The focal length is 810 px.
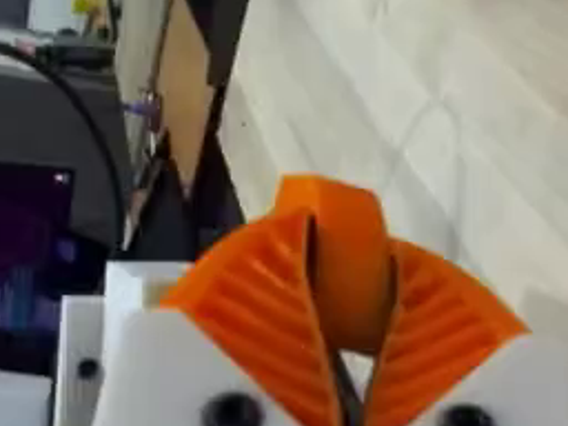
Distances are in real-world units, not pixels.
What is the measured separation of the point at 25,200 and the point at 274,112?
1.39 metres

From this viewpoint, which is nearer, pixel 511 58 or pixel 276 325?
pixel 276 325

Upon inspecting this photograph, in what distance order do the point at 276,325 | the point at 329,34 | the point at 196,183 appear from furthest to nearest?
1. the point at 196,183
2. the point at 329,34
3. the point at 276,325

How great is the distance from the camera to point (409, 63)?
50.3 cm

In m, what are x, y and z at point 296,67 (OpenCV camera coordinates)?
(0.011, -0.129, 0.720)

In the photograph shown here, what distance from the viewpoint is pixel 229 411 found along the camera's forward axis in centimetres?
14.3

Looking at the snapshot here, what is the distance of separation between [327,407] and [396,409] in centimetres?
1.2

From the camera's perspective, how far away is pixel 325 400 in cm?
14.8

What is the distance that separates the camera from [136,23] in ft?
8.60

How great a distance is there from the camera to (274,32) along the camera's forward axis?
2.627 feet

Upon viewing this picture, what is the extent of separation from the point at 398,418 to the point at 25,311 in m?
2.18

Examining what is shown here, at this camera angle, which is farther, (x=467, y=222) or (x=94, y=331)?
(x=467, y=222)

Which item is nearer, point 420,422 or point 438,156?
point 420,422

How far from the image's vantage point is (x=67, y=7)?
6.14 m

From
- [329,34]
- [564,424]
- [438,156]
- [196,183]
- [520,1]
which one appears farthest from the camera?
[196,183]

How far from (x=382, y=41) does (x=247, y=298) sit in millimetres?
409

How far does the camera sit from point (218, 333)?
0.16m

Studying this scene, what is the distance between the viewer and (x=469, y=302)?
0.551 ft

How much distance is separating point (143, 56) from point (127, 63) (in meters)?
0.37

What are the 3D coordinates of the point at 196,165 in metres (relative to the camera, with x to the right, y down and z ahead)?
(-0.162, -0.090, 1.528)

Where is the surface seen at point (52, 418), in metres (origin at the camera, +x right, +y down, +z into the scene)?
(-0.094, 0.084, 0.338)

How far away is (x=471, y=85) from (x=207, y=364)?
314mm

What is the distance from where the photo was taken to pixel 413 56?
1.642ft
